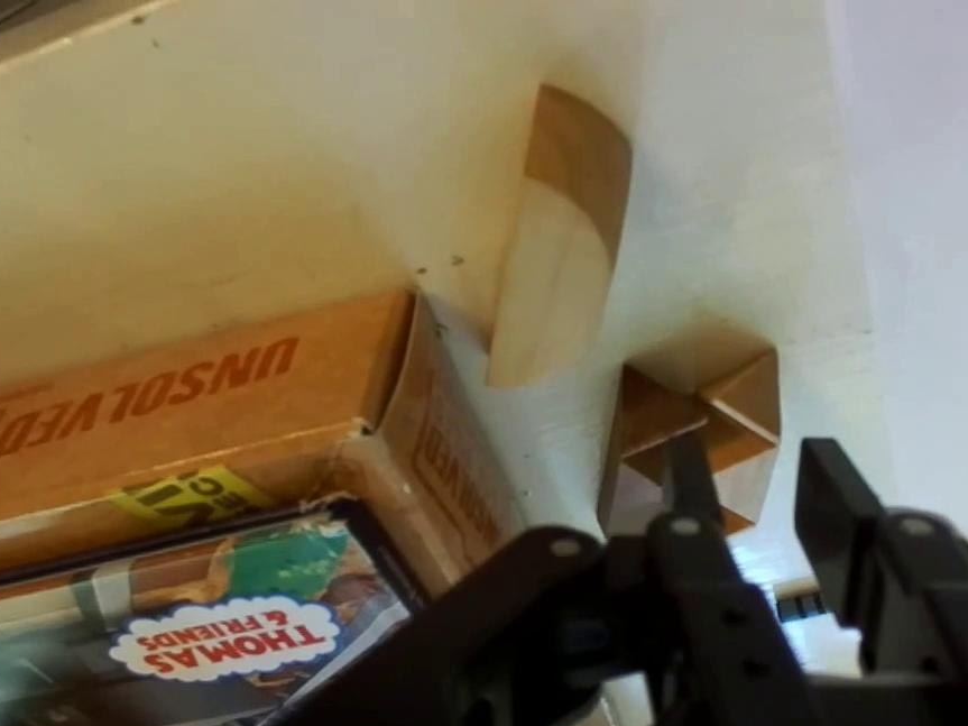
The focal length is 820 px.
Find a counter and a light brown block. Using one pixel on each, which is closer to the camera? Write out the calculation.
Counter: pixel (739, 247), depth ≈ 20.0 cm
Light brown block: pixel (560, 247), depth ≈ 17.5 cm
Depths: 17.5 < 20.0
Answer: light brown block
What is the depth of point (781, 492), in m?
0.26
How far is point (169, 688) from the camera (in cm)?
20.9
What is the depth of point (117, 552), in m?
0.18
